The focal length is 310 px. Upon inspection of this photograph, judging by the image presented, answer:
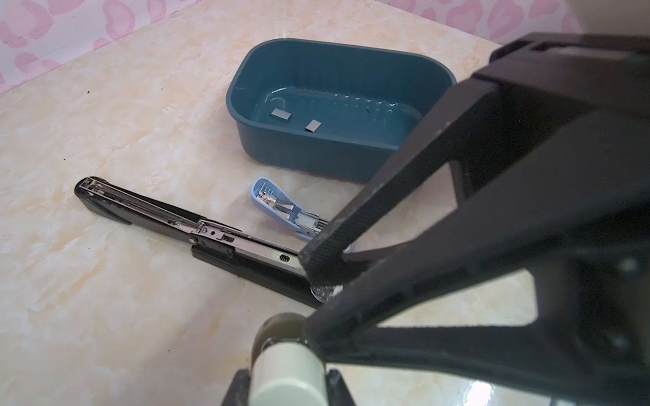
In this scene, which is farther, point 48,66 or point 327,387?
point 48,66

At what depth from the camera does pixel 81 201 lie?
0.287 m

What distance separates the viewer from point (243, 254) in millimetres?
265

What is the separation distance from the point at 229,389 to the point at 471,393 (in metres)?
0.232

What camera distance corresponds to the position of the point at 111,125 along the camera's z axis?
14.70 inches

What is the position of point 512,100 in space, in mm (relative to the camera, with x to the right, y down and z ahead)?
(50, -26, 92)

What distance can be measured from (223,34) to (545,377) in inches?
23.18

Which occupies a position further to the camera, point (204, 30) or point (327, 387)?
point (204, 30)

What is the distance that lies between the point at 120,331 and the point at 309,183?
226 mm

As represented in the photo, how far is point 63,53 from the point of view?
0.461 m

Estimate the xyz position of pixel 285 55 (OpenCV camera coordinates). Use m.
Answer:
(-0.056, -0.180, 0.404)

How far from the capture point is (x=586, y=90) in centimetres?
7.2

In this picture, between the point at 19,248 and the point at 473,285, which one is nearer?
the point at 473,285

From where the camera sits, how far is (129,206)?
27.7 cm

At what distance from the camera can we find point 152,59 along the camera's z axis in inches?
18.28

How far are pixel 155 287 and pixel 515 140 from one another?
0.281 m

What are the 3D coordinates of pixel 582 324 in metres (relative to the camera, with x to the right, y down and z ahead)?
(0.056, 0.025, 0.075)

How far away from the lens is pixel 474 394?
0.805 ft

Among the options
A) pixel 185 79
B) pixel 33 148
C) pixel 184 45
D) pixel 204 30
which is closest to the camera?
pixel 33 148

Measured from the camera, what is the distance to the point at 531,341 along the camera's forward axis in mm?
85

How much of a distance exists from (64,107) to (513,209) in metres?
0.528

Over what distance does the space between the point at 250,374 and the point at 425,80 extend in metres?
0.392

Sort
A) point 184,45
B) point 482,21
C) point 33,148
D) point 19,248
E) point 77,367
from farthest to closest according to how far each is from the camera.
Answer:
point 482,21 → point 184,45 → point 33,148 → point 19,248 → point 77,367
